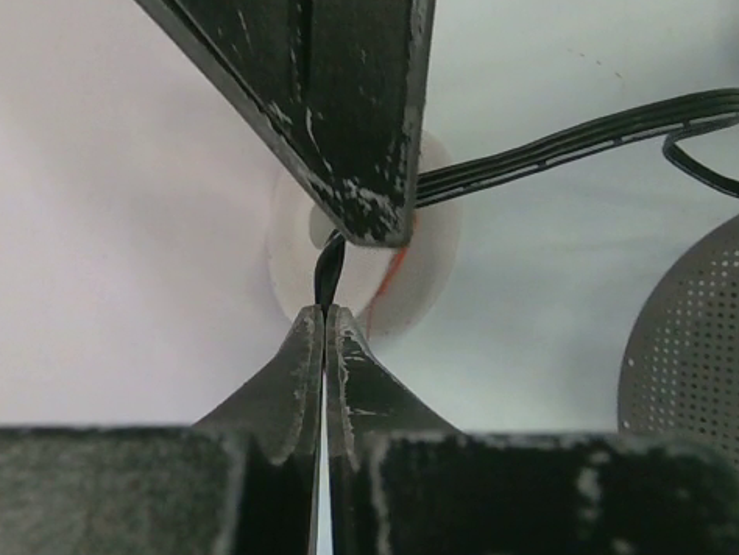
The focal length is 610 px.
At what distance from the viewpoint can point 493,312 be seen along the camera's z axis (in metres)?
0.458

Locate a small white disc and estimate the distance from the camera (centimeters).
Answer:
(415,265), 52.1 centimeters

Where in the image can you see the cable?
[329,276]

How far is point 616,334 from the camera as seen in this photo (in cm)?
38.0

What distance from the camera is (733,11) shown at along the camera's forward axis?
342 millimetres

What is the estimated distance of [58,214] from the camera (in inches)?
19.18

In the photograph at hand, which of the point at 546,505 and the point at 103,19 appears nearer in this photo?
the point at 546,505

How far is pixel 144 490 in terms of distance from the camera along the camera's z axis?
0.107 ft

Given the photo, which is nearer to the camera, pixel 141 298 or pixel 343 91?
pixel 343 91

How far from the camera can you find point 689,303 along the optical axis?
0.935ft

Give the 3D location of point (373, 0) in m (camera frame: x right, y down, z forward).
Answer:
(0.001, -0.049, 0.105)

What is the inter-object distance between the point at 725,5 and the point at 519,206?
0.171 m

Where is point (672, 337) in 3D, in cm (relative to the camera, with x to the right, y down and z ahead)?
(13.9, 2.7, 28.8)

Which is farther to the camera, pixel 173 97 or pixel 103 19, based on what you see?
pixel 173 97

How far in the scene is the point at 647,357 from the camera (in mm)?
297

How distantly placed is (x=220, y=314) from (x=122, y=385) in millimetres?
109

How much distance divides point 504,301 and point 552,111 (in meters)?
0.140

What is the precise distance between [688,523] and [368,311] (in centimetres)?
52.6

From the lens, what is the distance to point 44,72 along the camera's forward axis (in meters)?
0.471
